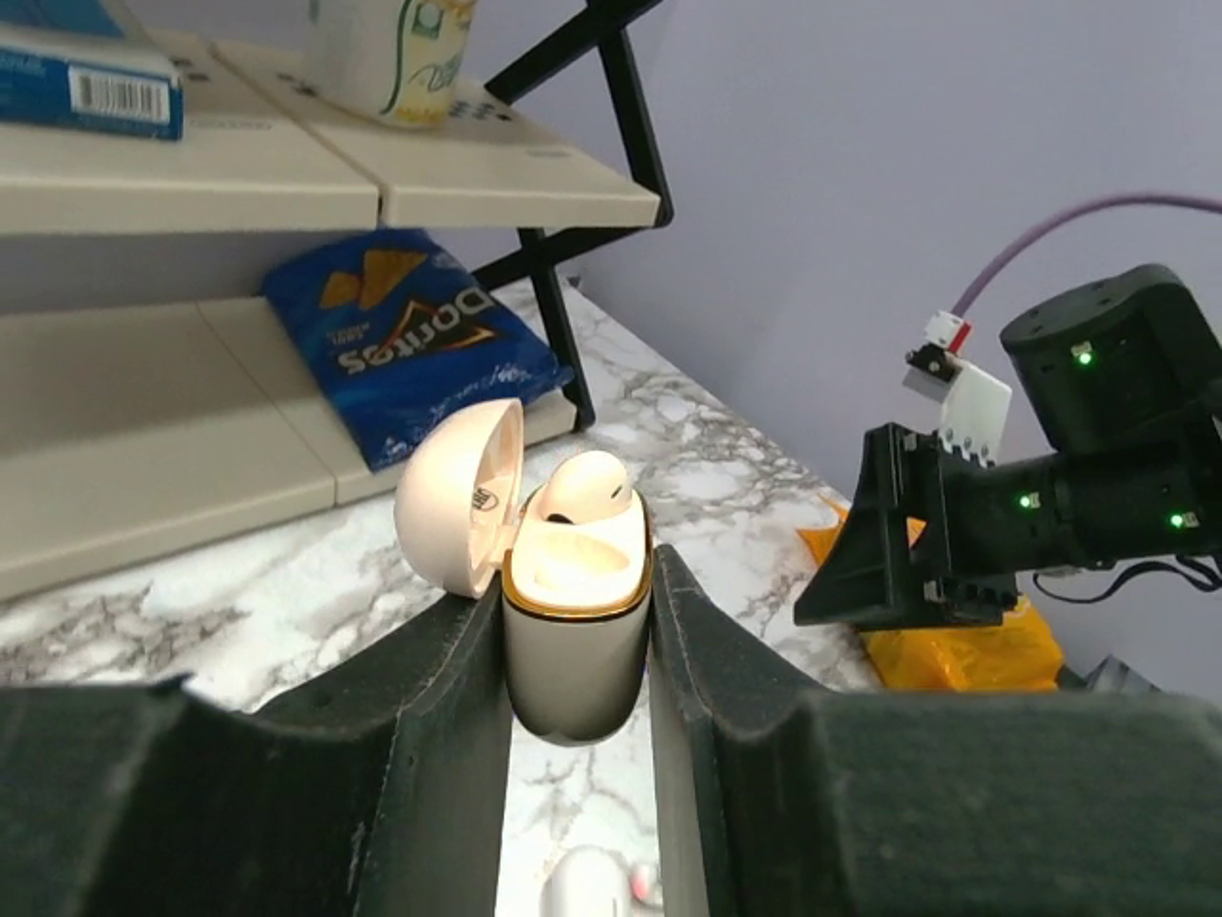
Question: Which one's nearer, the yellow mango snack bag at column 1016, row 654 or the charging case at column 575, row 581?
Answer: the charging case

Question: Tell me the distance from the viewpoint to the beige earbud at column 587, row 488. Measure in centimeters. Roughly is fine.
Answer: 13 centimeters

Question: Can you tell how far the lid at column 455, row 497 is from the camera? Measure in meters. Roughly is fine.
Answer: 0.10 meters

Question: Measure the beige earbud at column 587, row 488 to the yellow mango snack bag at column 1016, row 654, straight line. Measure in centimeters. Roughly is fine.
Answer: 55 centimeters

